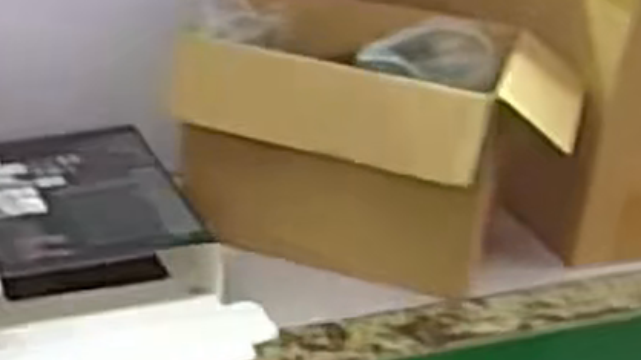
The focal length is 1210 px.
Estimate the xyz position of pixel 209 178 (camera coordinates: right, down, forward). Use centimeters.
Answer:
(-8.2, -0.1, 89.1)

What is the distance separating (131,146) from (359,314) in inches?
8.92

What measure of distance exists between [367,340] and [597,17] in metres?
0.29

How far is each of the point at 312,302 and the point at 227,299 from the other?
0.06m

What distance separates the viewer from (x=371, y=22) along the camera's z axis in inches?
36.74

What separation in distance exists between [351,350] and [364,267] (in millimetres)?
83

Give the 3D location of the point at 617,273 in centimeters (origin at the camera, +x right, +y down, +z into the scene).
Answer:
(23.5, 7.4, 95.6)

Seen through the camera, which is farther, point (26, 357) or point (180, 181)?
point (180, 181)

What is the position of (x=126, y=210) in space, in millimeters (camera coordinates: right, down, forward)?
(-140, 22, 876)

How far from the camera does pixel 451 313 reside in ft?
2.86

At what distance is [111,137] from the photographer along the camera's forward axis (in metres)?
0.95

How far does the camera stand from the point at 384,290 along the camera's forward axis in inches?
34.84

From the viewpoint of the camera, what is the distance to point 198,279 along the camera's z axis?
2.917 feet

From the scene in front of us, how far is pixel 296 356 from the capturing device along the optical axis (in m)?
0.81

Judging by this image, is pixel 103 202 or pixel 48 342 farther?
pixel 103 202

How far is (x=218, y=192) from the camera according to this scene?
89.2 centimetres

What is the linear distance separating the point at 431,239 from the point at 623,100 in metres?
0.18

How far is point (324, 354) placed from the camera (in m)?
0.81

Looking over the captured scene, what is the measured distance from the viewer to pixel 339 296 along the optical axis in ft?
2.88

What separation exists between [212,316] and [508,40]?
298mm
